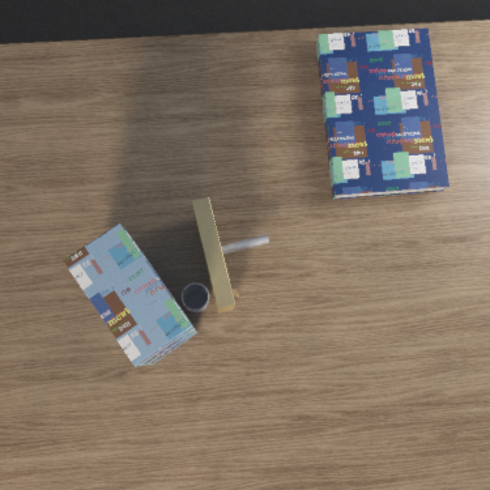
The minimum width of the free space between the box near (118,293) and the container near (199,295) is 0.6 centimeters.
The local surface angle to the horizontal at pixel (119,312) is 0 degrees.
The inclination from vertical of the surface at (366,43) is 90 degrees.
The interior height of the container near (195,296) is 5.8 centimeters.
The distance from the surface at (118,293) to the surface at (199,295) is 23.4 centimeters.
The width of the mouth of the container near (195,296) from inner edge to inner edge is 3.0 centimeters.
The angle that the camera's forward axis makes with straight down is 8 degrees.
